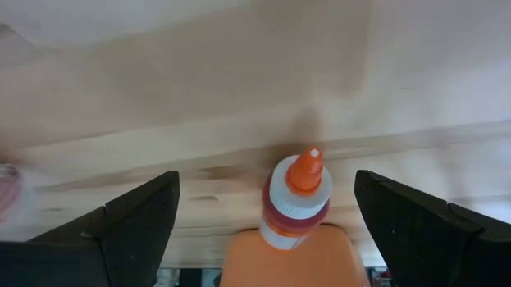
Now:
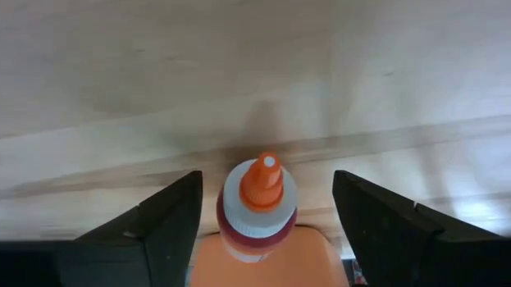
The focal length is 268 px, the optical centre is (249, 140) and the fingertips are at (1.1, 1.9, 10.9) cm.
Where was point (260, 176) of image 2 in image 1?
[306, 164]
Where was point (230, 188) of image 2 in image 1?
[277, 177]
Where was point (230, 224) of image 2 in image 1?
[276, 207]
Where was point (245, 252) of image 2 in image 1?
[287, 233]
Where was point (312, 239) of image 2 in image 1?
[336, 237]
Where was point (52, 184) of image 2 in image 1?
[124, 176]
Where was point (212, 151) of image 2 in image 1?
[260, 148]
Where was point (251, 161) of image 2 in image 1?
[294, 156]
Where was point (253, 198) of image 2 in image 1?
[297, 182]
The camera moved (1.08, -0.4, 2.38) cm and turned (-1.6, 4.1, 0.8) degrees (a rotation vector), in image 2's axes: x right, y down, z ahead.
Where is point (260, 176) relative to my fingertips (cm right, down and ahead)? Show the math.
In image 1: (306, 164)
Lens distortion: small
With the camera's turn undone = (306, 164) rotated by (1.6, -4.1, -0.8) degrees = (286, 156)
Disparity in x = 286 − 260 = 26 px
Pixels from centre = 286 − 249 = 37 px
Depth = (focal length × move right − pixels from centre × move ahead) / disparity = (268 × 1.08 − 37 × 2.38) / 26 = (289.44 − 88.06) / 26 = 201.38 / 26 = 7.7 cm
Right of the camera = (x − centre x) × depth / focal length = (260 − 249) × 7.7 / 268 = 0.3 cm
Down from the camera = (y − centre y) × depth / focal length = (176 − 140) × 7.7 / 268 = 1.0 cm
Offset = (right, down, depth) − fingertips = (0.3, 1.0, 7.7) − (1.1, 1.9, 10.9) = (-0.8, -0.9, -3.2) cm
Would closing now pinch that exact spot? no
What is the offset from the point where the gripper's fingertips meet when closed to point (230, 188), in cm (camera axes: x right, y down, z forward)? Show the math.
In image 1: (277, 177)
Lens distortion: small
With the camera's turn undone = (277, 177) rotated by (1.6, -4.1, -0.8) degrees = (258, 169)
Disparity in x = 258 − 230 = 28 px
Pixels from centre = 258 − 249 = 9 px
Depth = (focal length × move right − pixels from centre × move ahead) / disparity = (268 × 1.08 − 9 × 2.38) / 28 = (289.44 − 21.42) / 28 = 268.02 / 28 = 9.6 cm
Right of the camera = (x − centre x) × depth / focal length = (230 − 249) × 9.6 / 268 = -0.7 cm
Down from the camera = (y − centre y) × depth / focal length = (188 − 140) × 9.6 / 268 = 1.7 cm
Offset = (right, down, depth) − fingertips = (-0.7, 1.7, 9.6) − (1.1, 1.9, 10.9) = (-1.8, -0.2, -1.3) cm
Would closing now pinch that exact spot? yes
